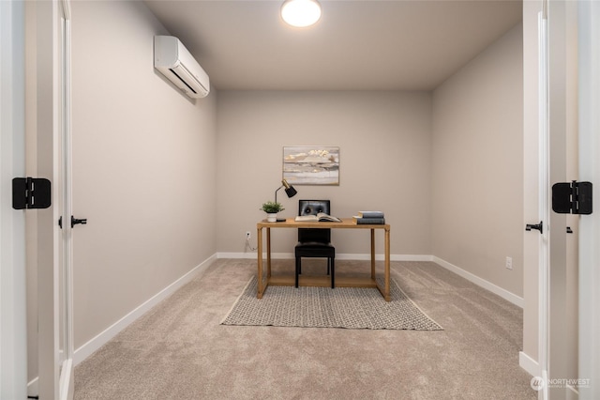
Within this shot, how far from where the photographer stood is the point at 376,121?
13.7ft

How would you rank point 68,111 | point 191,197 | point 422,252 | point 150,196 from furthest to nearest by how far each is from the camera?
point 422,252 > point 191,197 > point 150,196 > point 68,111

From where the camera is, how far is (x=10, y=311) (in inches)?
25.3

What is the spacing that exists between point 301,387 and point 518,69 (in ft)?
10.8

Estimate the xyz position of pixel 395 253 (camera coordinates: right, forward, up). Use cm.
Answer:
(157, 419, -89)

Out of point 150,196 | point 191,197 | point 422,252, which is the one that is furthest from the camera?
point 422,252

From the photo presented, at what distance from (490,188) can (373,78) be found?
2.14 meters

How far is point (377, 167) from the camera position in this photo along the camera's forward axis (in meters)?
4.18

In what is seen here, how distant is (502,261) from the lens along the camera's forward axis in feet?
8.73

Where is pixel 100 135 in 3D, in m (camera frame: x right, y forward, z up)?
(-1.38, 1.76, 0.44)

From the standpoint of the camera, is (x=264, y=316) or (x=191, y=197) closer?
(x=264, y=316)

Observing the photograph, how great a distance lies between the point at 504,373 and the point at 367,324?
872 mm

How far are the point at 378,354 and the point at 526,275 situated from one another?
3.37 feet

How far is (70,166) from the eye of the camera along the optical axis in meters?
1.22

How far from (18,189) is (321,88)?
403cm

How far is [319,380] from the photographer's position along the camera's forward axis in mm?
1427

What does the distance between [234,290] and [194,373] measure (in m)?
1.33

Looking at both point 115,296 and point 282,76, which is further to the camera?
point 282,76

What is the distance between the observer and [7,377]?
0.64 m

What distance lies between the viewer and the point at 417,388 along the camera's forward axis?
4.53ft

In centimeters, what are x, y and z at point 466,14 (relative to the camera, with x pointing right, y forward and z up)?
(156, 237, 173)

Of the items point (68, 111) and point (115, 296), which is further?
point (115, 296)

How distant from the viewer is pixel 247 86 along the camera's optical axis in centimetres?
406
